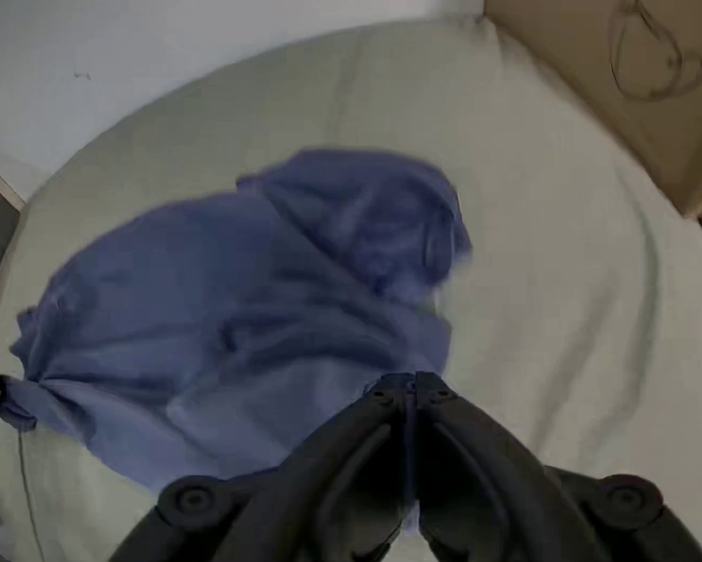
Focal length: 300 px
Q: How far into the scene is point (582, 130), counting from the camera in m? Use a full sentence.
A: The depth at point (582, 130) is 0.235 meters.
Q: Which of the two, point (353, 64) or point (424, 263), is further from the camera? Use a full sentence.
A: Seen from the camera, of point (353, 64) and point (424, 263) the further one is point (353, 64).
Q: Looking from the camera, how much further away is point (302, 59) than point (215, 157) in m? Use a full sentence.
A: The distance from the camera to point (302, 59) exceeds that to point (215, 157) by 0.083 meters.
